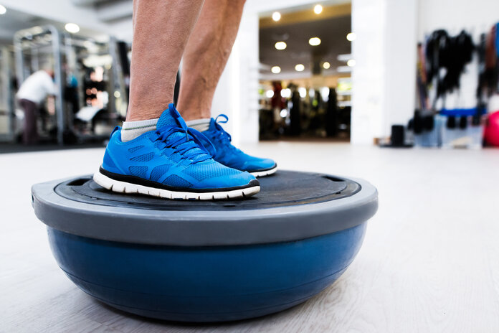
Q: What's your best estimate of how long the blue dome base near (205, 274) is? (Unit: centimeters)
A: roughly 49.5 cm
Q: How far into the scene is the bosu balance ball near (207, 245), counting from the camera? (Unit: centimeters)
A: roughly 76.0 cm
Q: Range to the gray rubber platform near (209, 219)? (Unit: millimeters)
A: roughly 747 mm
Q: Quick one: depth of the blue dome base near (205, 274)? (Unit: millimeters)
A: roughly 773 mm
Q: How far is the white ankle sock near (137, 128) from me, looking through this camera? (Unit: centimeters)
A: roughly 101.7 cm
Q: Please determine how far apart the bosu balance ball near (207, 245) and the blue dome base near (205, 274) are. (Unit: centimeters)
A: roughly 5.2 cm
